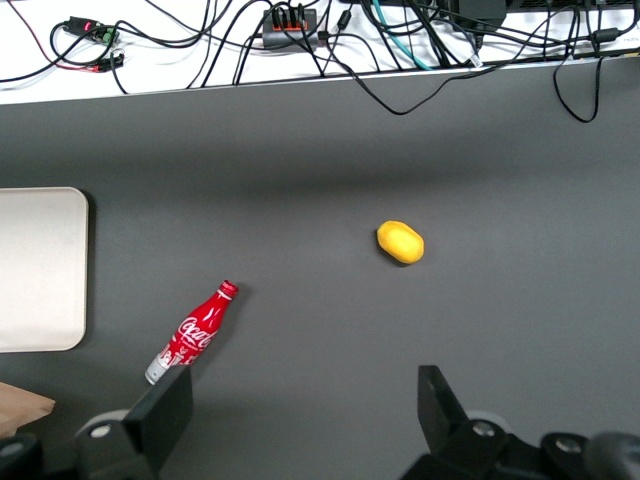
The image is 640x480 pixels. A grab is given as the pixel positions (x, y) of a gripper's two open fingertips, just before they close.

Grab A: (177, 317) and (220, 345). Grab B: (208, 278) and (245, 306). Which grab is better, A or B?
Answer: A

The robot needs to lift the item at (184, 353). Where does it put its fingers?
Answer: [[180, 318], [215, 345]]

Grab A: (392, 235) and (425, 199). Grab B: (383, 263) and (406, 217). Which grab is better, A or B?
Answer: B

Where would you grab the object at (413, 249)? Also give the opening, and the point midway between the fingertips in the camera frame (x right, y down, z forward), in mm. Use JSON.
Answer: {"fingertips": [[385, 259], [411, 225]], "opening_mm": 73, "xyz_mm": [123, 3, 644]}

